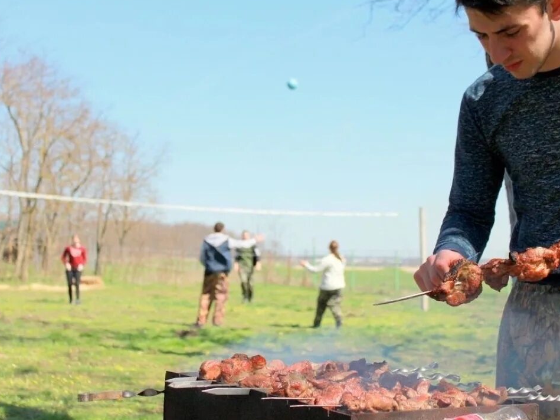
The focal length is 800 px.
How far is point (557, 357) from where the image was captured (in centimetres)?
233

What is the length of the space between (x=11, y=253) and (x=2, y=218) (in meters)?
2.94

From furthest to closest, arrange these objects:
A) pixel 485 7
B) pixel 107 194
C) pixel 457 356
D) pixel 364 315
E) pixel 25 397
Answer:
pixel 107 194
pixel 364 315
pixel 457 356
pixel 25 397
pixel 485 7

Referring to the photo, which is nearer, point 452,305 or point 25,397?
point 452,305

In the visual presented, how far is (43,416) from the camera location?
6.84m

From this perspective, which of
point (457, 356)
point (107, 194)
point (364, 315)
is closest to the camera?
point (457, 356)

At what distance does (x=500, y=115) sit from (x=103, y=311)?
16955 mm

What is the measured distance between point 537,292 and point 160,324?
44.4 feet

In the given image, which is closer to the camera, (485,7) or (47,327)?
(485,7)

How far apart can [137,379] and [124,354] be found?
2.15 m

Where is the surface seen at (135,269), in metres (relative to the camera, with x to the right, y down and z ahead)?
(-6.20, 2.57, 34.83)

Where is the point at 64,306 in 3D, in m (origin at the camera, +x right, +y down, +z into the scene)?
(-5.14, 2.31, 19.48)

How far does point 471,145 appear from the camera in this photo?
2.69 metres

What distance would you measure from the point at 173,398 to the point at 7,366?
7573 mm

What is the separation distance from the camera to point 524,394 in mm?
2259

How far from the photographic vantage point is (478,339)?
1304 centimetres

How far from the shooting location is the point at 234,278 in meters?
37.5

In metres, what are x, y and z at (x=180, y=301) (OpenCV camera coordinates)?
(-2.80, 2.60, 22.90)

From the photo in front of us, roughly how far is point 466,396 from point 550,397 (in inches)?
9.4

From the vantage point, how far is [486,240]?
9.07ft

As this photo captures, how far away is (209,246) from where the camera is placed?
14.9m

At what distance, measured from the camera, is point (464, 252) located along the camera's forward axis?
2.61 m

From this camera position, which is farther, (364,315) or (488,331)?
(364,315)
